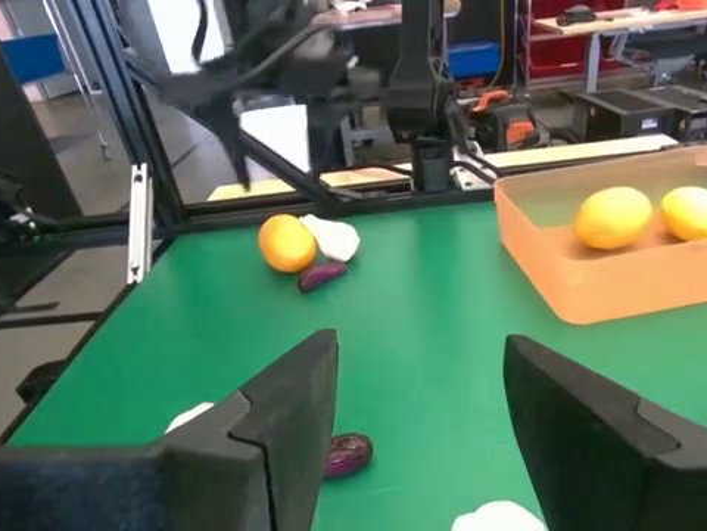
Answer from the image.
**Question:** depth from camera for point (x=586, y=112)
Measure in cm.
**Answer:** That's 229.5 cm.

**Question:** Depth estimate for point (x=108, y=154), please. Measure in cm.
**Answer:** About 387.2 cm from the camera.

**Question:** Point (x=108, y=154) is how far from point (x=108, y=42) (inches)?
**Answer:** It comes to 147.0 in.

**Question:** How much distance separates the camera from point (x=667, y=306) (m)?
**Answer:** About 0.380 m.

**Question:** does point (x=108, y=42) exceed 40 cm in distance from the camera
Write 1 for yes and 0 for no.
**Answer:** 1

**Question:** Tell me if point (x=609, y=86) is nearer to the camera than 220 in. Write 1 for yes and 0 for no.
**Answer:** 1

